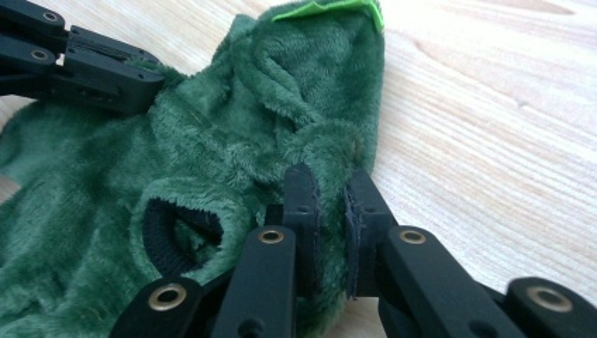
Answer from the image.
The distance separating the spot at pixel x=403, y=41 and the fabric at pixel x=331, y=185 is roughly 11 centimeters.
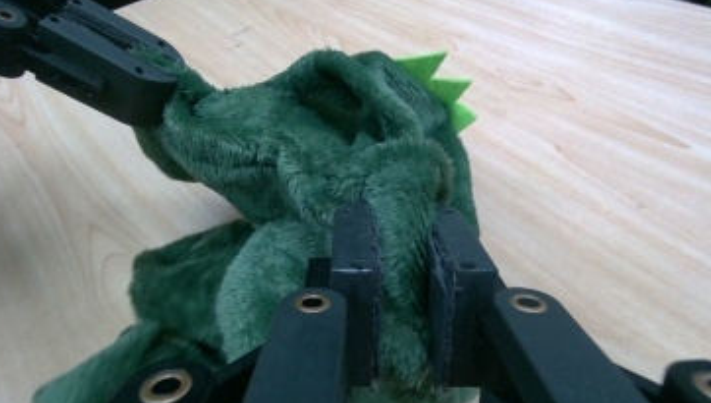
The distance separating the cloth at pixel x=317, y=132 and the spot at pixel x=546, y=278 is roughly 14 centimeters.
